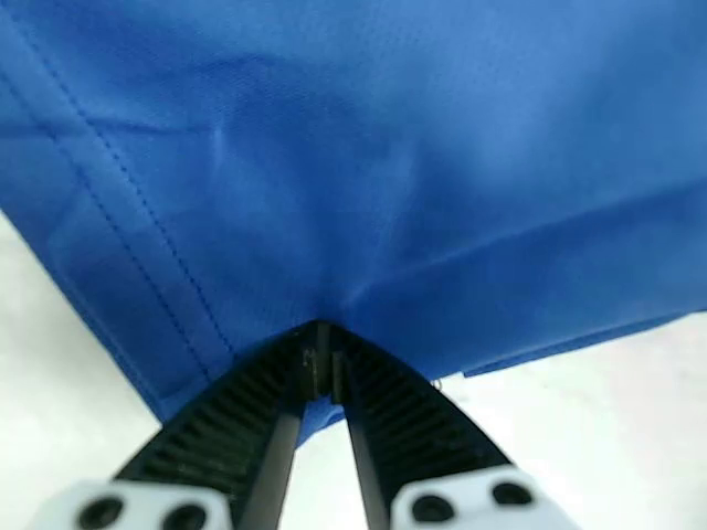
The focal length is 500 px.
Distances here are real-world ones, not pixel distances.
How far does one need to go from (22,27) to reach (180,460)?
0.276 feet

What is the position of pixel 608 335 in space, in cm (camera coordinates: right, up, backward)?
(6.3, -1.7, -12.4)

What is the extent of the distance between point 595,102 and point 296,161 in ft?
0.217

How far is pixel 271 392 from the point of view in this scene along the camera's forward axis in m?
0.101

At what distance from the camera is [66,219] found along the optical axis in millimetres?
105

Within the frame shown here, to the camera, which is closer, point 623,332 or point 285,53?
point 285,53

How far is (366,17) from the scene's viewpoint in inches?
3.76

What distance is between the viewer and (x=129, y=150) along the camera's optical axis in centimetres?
10.3

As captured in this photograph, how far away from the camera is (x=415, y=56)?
10.0 cm

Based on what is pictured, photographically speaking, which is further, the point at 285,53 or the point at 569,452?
the point at 569,452

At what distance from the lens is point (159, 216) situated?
10.8 centimetres

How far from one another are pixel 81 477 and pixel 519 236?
13.2cm

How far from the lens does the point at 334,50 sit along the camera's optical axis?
0.098 meters

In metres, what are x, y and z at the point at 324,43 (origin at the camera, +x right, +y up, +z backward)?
(-0.006, 0.043, -0.097)

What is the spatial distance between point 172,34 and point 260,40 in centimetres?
1.6

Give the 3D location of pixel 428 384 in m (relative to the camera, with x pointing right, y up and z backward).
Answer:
(0.015, -0.024, -0.102)

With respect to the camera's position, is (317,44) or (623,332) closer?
(317,44)

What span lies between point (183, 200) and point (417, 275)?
57 millimetres

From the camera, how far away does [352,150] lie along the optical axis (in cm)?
10.8

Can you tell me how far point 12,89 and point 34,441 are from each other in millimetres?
89

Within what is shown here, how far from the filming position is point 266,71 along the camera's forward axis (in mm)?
99
